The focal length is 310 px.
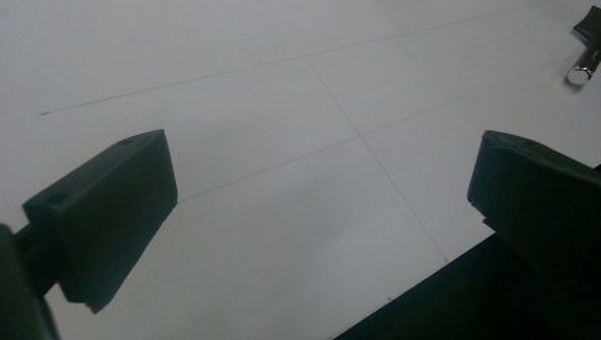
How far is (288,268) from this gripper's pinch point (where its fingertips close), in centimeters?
9.4

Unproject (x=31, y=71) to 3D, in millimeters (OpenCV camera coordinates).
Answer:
(-184, -68, 210)

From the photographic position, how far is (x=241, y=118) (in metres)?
0.225

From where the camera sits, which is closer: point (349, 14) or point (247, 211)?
point (247, 211)

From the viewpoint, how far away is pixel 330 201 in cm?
20.5

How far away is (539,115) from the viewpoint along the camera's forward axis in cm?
29.5

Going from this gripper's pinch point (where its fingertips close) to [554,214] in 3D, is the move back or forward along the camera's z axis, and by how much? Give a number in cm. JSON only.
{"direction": "back", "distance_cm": 4.3}

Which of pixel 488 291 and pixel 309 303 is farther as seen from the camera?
pixel 488 291

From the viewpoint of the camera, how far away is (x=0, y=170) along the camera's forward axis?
17.3 cm

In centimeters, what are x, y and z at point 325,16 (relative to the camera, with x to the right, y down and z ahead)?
(2.5, -15.5, 30.8)

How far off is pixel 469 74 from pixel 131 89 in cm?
30.6

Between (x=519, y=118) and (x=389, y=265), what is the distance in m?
0.209

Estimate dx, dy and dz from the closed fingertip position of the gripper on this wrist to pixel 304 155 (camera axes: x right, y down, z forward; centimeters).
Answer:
(-0.2, -0.6, 11.2)

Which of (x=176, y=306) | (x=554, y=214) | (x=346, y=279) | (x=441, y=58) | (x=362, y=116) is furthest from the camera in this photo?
(x=441, y=58)

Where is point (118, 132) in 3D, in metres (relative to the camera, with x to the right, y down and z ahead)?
(-0.119, -0.025, 0.200)

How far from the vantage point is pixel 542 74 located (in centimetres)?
33.1

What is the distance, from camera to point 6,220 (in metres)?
0.161

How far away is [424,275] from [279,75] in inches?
7.23

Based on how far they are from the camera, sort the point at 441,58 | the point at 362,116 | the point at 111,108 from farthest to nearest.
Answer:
the point at 441,58 > the point at 362,116 > the point at 111,108

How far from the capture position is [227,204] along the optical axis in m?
0.190

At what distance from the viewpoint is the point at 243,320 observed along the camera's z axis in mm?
160

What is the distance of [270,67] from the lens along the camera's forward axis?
0.844 feet

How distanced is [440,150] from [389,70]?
0.301 ft

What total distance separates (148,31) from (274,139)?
0.470 ft

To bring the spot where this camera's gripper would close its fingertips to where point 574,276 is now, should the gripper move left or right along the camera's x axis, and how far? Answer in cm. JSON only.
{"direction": "right", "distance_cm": 5.0}

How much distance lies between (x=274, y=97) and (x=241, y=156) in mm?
61
